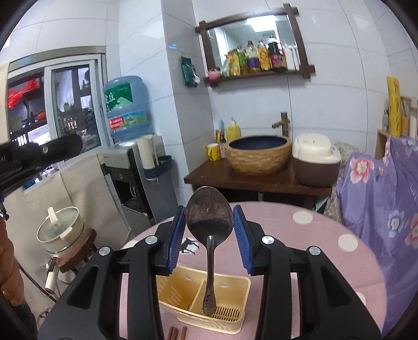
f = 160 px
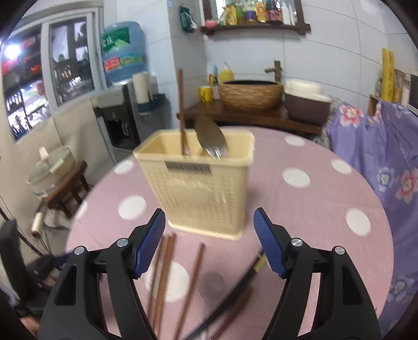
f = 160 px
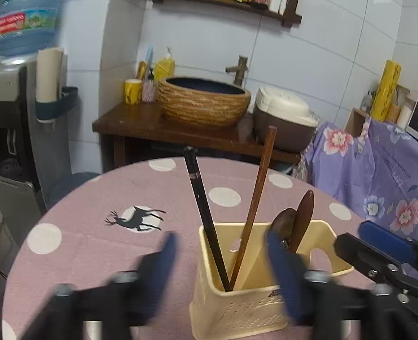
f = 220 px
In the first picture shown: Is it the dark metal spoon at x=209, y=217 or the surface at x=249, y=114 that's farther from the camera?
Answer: the surface at x=249, y=114
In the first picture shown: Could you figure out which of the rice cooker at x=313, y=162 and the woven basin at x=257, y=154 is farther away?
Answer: the woven basin
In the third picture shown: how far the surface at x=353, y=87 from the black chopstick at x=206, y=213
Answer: around 52.7 inches
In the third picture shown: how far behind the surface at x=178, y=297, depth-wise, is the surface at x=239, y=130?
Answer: around 23.9 inches
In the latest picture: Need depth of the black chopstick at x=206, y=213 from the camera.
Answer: around 6.7 inches
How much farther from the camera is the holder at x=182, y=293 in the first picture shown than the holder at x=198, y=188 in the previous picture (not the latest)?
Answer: 2.1 inches
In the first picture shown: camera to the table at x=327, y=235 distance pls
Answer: around 13.7 inches
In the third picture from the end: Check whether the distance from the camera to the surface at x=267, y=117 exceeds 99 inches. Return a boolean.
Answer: false
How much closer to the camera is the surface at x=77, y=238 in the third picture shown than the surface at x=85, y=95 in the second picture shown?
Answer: 17.2 inches
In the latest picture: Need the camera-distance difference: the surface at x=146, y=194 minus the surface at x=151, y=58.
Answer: around -22.7 inches
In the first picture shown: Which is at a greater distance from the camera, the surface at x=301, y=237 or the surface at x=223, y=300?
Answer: the surface at x=301, y=237
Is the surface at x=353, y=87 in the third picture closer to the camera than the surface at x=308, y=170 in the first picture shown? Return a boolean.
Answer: false
